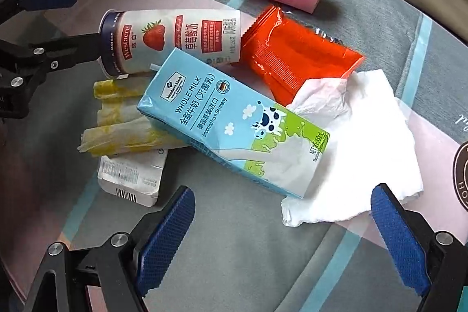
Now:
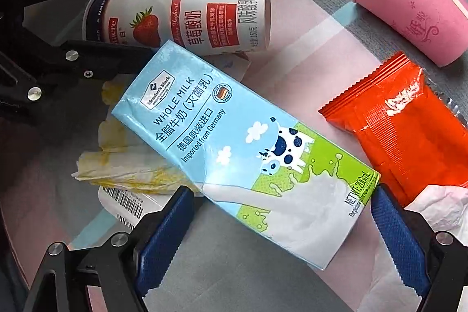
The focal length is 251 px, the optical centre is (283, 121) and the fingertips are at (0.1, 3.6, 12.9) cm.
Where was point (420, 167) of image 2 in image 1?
[299, 73]
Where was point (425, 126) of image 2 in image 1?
[292, 43]
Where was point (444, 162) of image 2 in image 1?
[317, 66]
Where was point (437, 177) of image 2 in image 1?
[313, 75]
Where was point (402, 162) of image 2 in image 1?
[287, 74]
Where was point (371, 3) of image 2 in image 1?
out of view
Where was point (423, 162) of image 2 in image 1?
[300, 69]
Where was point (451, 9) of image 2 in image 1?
out of view
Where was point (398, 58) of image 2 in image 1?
[267, 11]
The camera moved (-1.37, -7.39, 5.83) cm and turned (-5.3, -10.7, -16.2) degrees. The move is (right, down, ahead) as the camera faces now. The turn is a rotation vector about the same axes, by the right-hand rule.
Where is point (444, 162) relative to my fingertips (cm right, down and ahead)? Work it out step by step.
Same point in image 1: (317, 66)
Lens distortion: too large to triangulate
Estimated depth ~ 12.0 cm
Right of the camera ~ 9.2 cm
Down from the camera ~ 2.3 cm
From the fingertips = (right, down, depth) - fingertips = (9.2, 2.3, 12.0) - (0.1, 3.6, 12.9) = (9.1, -1.3, -0.9) cm
Would closing now pinch that exact spot? no
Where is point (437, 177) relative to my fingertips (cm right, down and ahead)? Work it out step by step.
Same point in image 1: (313, 75)
Lens distortion: too large to triangulate
Estimated depth ~ 12.3 cm
Right of the camera ~ 8.9 cm
Down from the camera ~ 3.2 cm
From the fingertips = (right, down, depth) - fingertips = (8.9, 3.2, 12.3) - (0.1, 3.6, 12.9) = (8.8, -0.4, -0.6) cm
Would closing now pinch that exact spot? no
